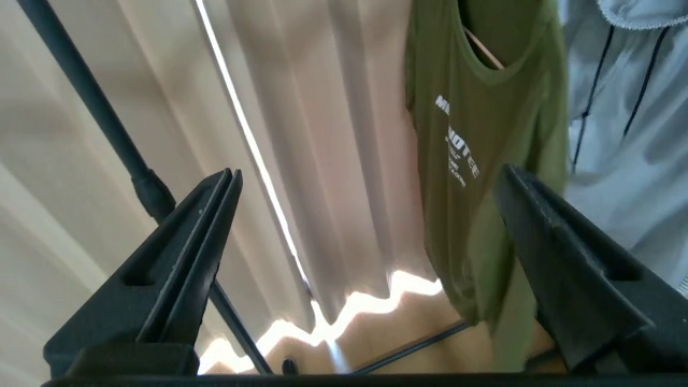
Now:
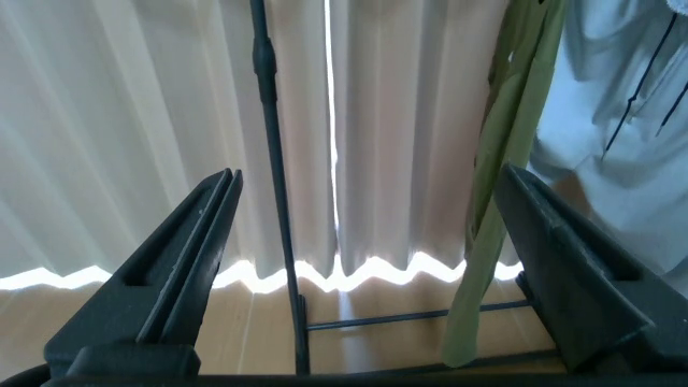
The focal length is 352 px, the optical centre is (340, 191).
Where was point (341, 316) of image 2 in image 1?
[336, 368]
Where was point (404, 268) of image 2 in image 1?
[387, 294]
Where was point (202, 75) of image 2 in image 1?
[99, 176]
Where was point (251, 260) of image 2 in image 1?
[225, 338]
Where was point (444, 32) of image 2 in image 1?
[365, 63]
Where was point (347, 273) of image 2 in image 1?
[330, 321]
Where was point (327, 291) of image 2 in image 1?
[315, 346]
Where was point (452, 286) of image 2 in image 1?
[438, 298]
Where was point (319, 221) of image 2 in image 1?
[285, 281]
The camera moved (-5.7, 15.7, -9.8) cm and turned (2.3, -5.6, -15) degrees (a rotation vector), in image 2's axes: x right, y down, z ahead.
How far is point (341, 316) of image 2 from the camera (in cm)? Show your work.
Same point in image 1: (336, 368)
Lens distortion: small
With the camera's turn undone = (336, 368) rotated by (-2.3, 5.6, 15) degrees = (322, 383)
Parallax in y = 383 − 316 = 67 px
Pixels from centre = 383 − 191 = 192 px
Depth = (focal length × move down − pixels from centre × move ahead) ÷ parallax = (352 × 15.7 − 192 × (-9.8)) ÷ 67 = (5526.4 − (-1881.6)) ÷ 67 = 7408 ÷ 67 = 110.6 cm
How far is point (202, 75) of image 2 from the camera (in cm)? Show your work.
Same point in image 1: (99, 176)
Lens distortion: small
With the camera's turn undone = (99, 176) rotated by (-2.3, 5.6, 15) degrees = (156, 137)
Parallax in y = 137 − 75 = 62 px
Pixels from centre = 137 − 191 = -54 px
Depth = (focal length × move down − pixels from centre × move ahead) ÷ parallax = (352 × 15.7 − (-54) × (-9.8)) ÷ 62 = (5526.4 − 529.2) ÷ 62 = 4997.2 ÷ 62 = 80.6 cm
